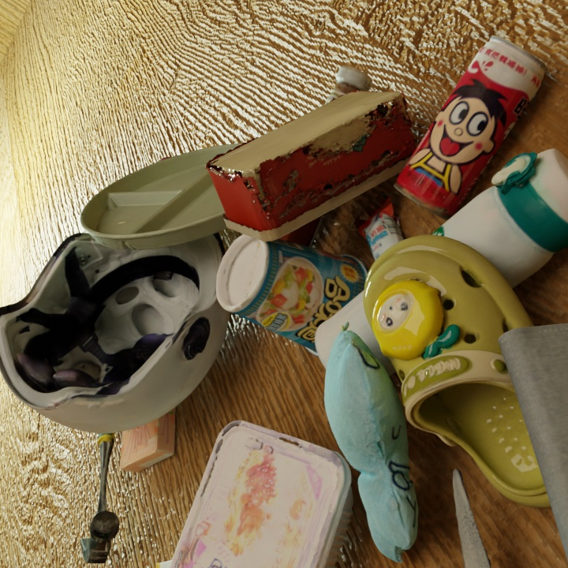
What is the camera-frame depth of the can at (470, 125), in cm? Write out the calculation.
Edges: (522, 49), (418, 204)
True size across the view ≈ 14.3 cm
Apparent size = √((522 − 418)² + (204 − 49)²) = 187 px
Focal length ≈ 720 px
Distance from the camera = focal length × true size ÷ apparent size = 720 × 14.3 ÷ 187 = 55.1 cm
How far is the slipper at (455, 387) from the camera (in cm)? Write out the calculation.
Edges: (419, 235), (526, 505)
True size across the view ≈ 17.7 cm
Apparent size = √((526 − 419)² + (505 − 235)²) = 290 px
Distance from the camera = focal length × true size ÷ apparent size = 720 × 17.7 ÷ 290 = 43.9 cm
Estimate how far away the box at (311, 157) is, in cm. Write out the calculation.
Edges: (223, 213), (410, 120)
True size across the view ≈ 17.5 cm
Apparent size = √((410 − 223)² + (213 − 120)²) = 209 px
Distance from the camera = focal length × true size ÷ apparent size = 720 × 17.5 ÷ 209 = 60.3 cm
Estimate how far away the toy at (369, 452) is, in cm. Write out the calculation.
Edges: (336, 337), (413, 544)
True size across the view ≈ 15.2 cm
Apparent size = √((413 − 336)² + (544 − 337)²) = 221 px
Distance from the camera = focal length × true size ÷ apparent size = 720 × 15.2 ÷ 221 = 49.5 cm
